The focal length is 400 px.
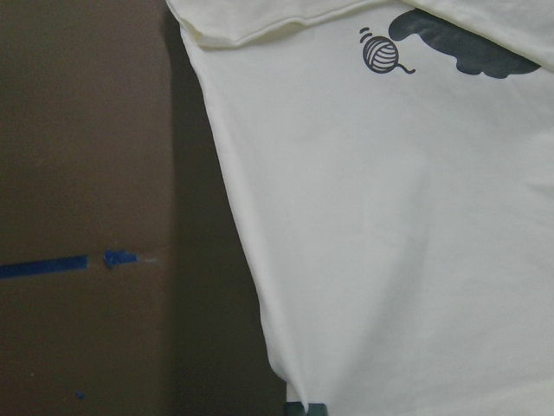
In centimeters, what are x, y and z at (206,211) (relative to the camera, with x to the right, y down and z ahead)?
(-5.6, 0.0, 31.8)

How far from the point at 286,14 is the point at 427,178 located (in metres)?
0.175

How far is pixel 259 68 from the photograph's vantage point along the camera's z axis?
1.047 ft

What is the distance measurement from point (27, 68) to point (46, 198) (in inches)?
3.84

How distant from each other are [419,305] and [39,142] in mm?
316

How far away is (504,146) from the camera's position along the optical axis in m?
0.346

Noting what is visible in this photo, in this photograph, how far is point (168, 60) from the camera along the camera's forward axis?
12.25 inches

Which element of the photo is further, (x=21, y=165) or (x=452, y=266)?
(x=452, y=266)

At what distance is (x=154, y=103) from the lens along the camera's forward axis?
1.020ft

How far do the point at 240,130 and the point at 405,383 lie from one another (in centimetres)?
22.8

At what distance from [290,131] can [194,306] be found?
159 millimetres

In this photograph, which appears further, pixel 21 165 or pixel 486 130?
pixel 486 130

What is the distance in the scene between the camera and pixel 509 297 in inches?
12.90

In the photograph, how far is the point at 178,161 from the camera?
0.314m

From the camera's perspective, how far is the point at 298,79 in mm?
322

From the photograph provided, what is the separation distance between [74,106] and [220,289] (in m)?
0.178

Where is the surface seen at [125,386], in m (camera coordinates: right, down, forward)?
(-0.119, 0.137, 0.313)

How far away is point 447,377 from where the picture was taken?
30.3cm

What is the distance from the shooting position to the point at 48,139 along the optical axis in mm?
302

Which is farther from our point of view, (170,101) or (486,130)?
(486,130)

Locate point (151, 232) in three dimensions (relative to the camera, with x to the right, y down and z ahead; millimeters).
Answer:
(-98, 17, 314)
